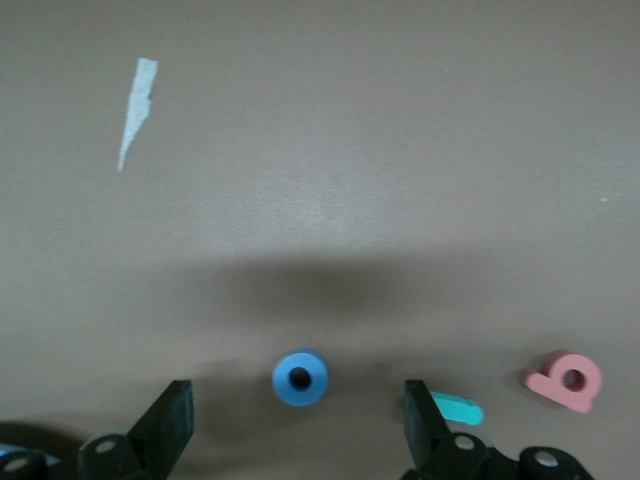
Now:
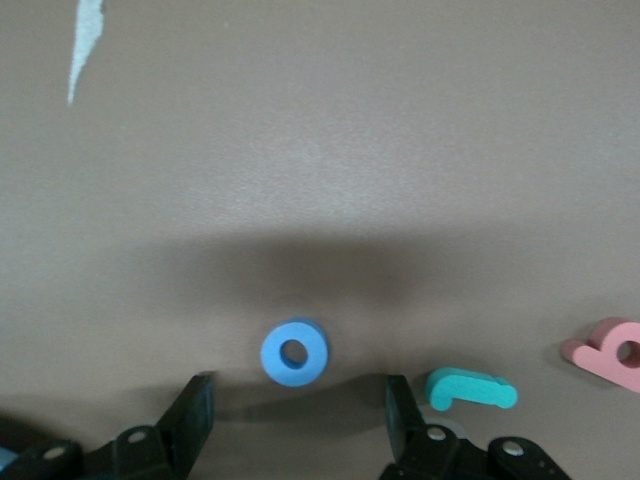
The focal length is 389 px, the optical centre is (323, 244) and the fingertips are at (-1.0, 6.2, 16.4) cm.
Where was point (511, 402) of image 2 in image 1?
[478, 420]
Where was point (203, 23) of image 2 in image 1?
[230, 109]
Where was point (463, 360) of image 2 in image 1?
[439, 384]
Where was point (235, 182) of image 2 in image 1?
[250, 222]
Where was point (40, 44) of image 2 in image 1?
[98, 124]
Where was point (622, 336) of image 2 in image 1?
[567, 365]
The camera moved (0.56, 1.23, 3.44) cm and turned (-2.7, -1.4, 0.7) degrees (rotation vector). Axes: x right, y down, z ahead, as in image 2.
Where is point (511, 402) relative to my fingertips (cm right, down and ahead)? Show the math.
Match in image 1: (478, 420)
Lens distortion: small
With the camera's turn undone = (478, 420) rotated by (2.7, 1.4, -0.7) degrees = (488, 398)
Shift in x = 488 - 511 = -23 px
Pixels from centre = 488 - 323 = 165 px
Depth = (focal length * move right - pixels from centre * move ahead) / shift = (389 * 0.56 - 165 * 3.44) / (-23) = (217.84 - 567.6) / (-23) = -349.76 / (-23) = 15.2 cm
Right of the camera = (x - centre x) * depth / focal length = (511 - 323) * 15.2 / 389 = 7.3 cm
Down from the camera = (y - centre y) * depth / focal length = (402 - 244) * 15.2 / 389 = 6.2 cm
Offset = (right, down, depth) - fingertips = (7.3, 6.2, 15.2) - (-1.0, 6.2, 16.4) = (8.3, 0.0, -1.2) cm
Between the fingers? no
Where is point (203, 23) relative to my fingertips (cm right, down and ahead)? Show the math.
Match in image 1: (230, 109)
Lens distortion: small
With the camera's turn undone = (230, 109) rotated by (2.7, 1.4, -0.7) degrees = (237, 90)
Shift in y = 90 - 23 = 67 px
Pixels from centre = 90 - 244 = -154 px
Depth = (focal length * move down - pixels from centre * move ahead) / shift = (389 * 1.23 - (-154) * 3.44) / 67 = (478.47 - (-529.76)) / 67 = 1008.23 / 67 = 15.0 cm
Right of the camera = (x - centre x) * depth / focal length = (203 - 323) * 15.0 / 389 = -4.6 cm
Down from the camera = (y - centre y) * depth / focal length = (23 - 244) * 15.0 / 389 = -8.5 cm
Offset = (right, down, depth) - fingertips = (-4.6, -8.5, 15.0) - (-1.0, 6.2, 16.4) = (-3.6, -14.7, -1.4) cm
Between the fingers? no
